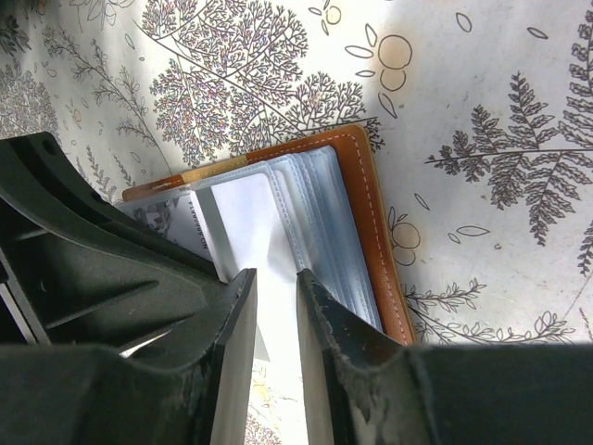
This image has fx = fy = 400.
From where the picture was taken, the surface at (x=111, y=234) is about eighteen centimetres away.
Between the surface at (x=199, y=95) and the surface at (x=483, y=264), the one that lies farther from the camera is the surface at (x=199, y=95).
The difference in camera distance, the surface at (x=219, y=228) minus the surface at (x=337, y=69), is four centimetres.
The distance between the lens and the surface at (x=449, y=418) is three centimetres.
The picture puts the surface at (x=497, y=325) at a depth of thirteen centimetres.
